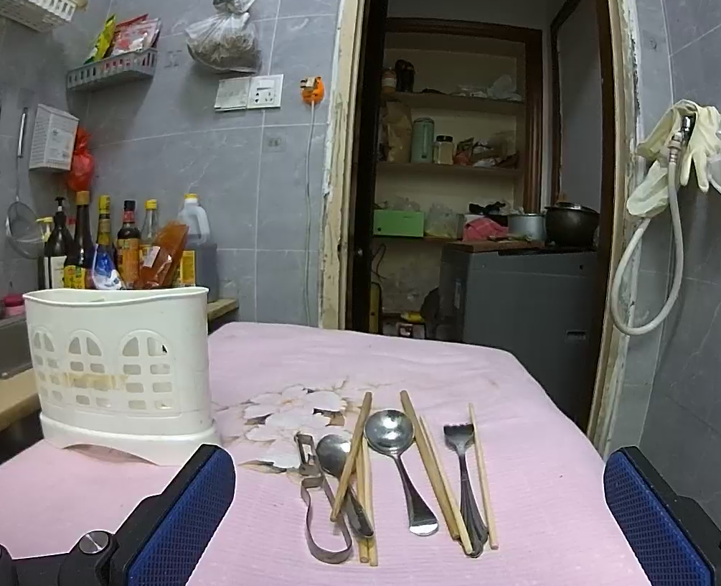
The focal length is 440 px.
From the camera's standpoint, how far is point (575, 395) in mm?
1364

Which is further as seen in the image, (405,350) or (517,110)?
(517,110)

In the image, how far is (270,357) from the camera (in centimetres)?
57.4

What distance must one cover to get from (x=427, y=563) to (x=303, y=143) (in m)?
0.944

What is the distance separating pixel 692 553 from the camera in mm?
53

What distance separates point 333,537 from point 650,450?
1041 mm

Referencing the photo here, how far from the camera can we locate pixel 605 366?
99.8 centimetres

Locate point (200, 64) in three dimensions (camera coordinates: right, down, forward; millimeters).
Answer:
(-428, -588, 984)

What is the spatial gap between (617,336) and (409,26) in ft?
6.292

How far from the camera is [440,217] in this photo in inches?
87.75

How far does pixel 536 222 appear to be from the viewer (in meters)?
1.547

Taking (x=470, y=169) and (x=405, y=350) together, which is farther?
(x=470, y=169)

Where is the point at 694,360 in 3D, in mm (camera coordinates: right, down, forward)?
(725, 140, 755)

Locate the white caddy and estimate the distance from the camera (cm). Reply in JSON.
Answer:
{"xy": [123, 369], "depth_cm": 29.1}

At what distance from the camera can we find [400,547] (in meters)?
0.221

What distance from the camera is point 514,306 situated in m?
1.342

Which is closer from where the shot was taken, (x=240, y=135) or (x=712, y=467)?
(x=712, y=467)

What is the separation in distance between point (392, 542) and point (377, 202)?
2165 mm
